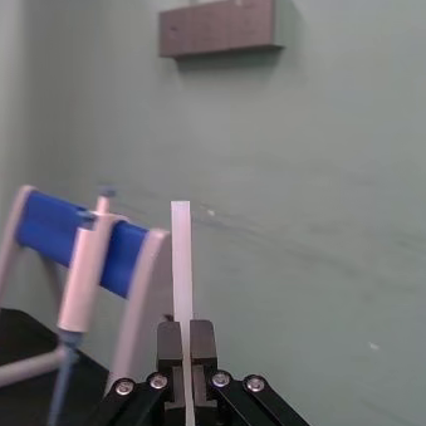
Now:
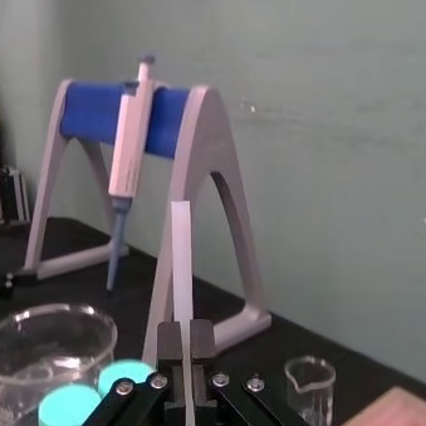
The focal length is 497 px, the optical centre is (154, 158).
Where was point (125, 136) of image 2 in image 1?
[79, 271]
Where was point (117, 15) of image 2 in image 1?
[85, 101]
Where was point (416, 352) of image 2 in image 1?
out of view
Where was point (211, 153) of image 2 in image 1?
[164, 298]
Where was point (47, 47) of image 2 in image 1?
[12, 119]
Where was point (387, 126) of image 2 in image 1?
[339, 249]
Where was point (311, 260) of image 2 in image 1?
[261, 372]
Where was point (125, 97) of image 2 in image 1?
[82, 231]
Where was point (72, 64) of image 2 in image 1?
[36, 140]
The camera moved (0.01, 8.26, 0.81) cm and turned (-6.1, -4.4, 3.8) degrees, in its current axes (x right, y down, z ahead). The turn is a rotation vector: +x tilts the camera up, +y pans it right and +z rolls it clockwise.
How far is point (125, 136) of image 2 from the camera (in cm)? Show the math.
Same point in image 1: (79, 271)
Lens distortion: small
Corrected for the turn = (79, 271) rotated by (6.1, 4.4, -3.8) degrees = (124, 219)
Shift in y = 219 − 136 = 83 px
Pixels from centre = 219 − 158 = 61 px
Depth = (focal length × move down − pixels from centre × move ahead) ÷ shift = (497 × 8.26 − 61 × 0.81) ÷ 83 = (4105.22 − 49.41) ÷ 83 = 4055.81 ÷ 83 = 48.9 cm
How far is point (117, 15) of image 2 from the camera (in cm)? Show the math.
Same point in image 1: (85, 101)
Lens distortion: small
Corrected for the turn = (85, 101) rotated by (6.1, 4.4, -3.8) degrees = (117, 51)
Shift in y = 51 − 15 = 36 px
Pixels from centre = 51 − 158 = -107 px
Depth = (focal length × move down − pixels from centre × move ahead) ÷ shift = (497 × 8.26 − (-107) × 0.81) ÷ 36 = (4105.22 − (-86.67)) ÷ 36 = 4191.89 ÷ 36 = 116.4 cm
